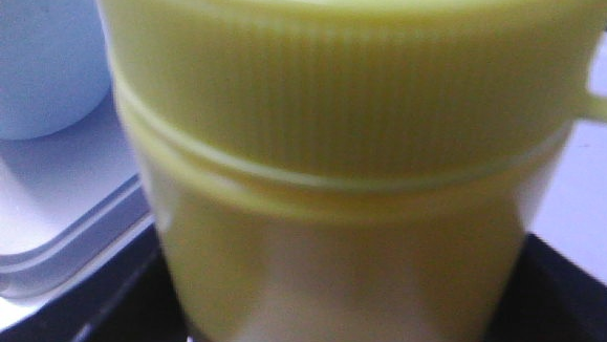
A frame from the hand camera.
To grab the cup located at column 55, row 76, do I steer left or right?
Left.
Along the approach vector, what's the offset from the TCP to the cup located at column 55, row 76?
3.2in.
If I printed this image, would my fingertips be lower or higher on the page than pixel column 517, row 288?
Higher.
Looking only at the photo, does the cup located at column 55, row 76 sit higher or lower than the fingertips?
Higher.
